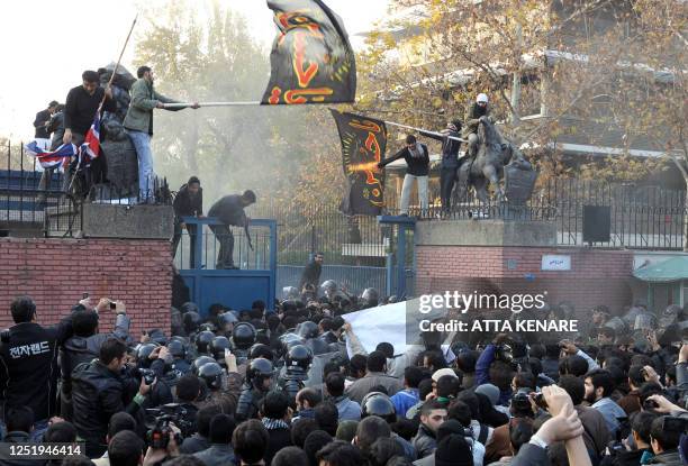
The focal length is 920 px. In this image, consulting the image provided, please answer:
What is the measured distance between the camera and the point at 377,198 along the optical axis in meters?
18.8

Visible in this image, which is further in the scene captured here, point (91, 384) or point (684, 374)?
point (684, 374)

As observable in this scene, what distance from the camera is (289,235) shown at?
37594 millimetres

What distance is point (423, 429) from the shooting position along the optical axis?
6.01 meters

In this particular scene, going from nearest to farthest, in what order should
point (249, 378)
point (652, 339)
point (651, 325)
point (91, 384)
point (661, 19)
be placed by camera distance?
point (91, 384), point (249, 378), point (652, 339), point (651, 325), point (661, 19)

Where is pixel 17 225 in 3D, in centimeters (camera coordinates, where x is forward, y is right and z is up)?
(1650, -588, 14)

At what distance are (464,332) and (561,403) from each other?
27.7 feet

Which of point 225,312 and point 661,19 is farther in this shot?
point 661,19

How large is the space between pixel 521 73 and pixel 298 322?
15.8m

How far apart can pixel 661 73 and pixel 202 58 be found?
26594 millimetres

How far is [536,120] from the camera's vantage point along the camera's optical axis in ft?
92.7

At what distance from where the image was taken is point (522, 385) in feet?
23.2

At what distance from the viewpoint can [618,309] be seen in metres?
19.2

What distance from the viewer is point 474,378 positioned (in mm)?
8273

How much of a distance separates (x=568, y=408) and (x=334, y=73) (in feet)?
34.4

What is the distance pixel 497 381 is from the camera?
772cm

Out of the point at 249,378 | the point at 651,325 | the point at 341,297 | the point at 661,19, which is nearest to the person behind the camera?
the point at 249,378

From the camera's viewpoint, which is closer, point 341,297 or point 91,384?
point 91,384

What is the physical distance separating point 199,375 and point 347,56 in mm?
7478

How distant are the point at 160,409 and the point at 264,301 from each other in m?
11.0

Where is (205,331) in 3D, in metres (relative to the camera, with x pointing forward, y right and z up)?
(10.30, -1.56, -1.11)

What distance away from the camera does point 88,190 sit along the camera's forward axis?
13.8 m

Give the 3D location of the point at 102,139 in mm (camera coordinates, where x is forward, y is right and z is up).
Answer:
(14242, -3748, 1450)
